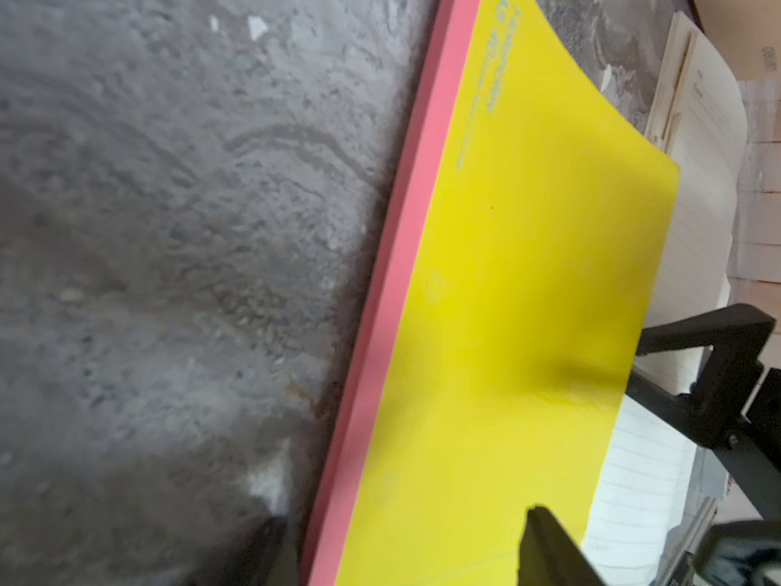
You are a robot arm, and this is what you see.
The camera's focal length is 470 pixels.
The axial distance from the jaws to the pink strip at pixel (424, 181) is 4.0 cm.
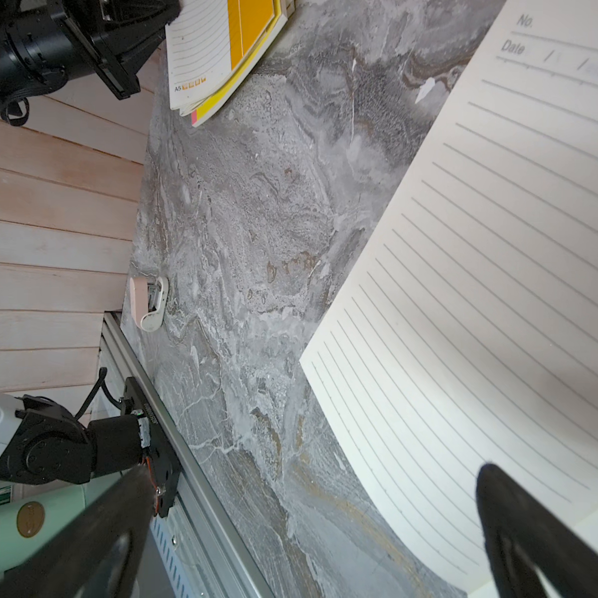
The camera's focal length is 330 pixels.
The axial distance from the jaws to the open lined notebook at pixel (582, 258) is 5.9 cm.
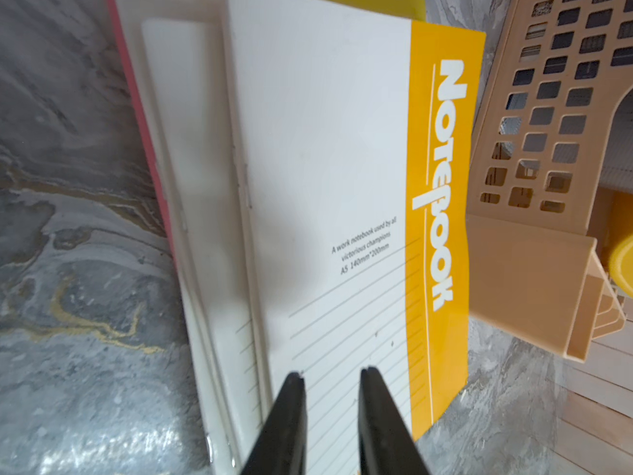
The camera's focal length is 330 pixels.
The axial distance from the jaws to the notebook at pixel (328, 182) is 4.2 cm.
